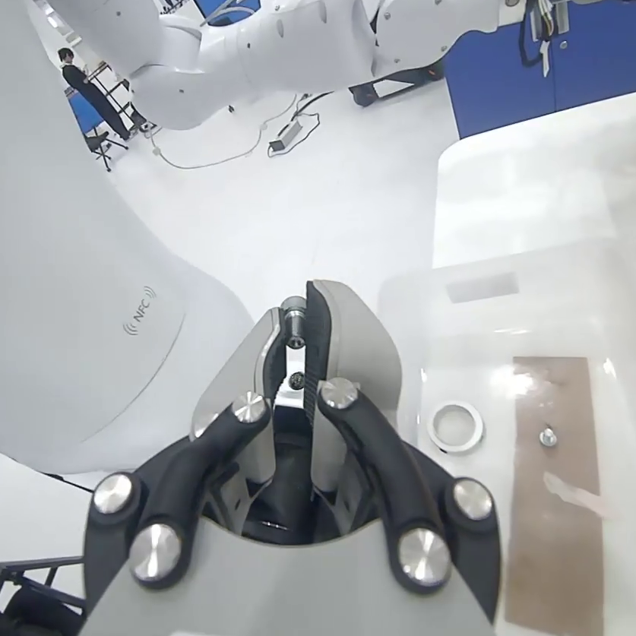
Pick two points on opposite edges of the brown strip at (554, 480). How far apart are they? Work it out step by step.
True size ≈ 21.6 cm
Endpoints: (554, 358), (554, 634)
Size in pixels = 634 − 358 = 276 px
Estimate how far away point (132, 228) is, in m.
0.278
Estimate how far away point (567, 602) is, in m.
0.235
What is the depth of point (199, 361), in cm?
31.6
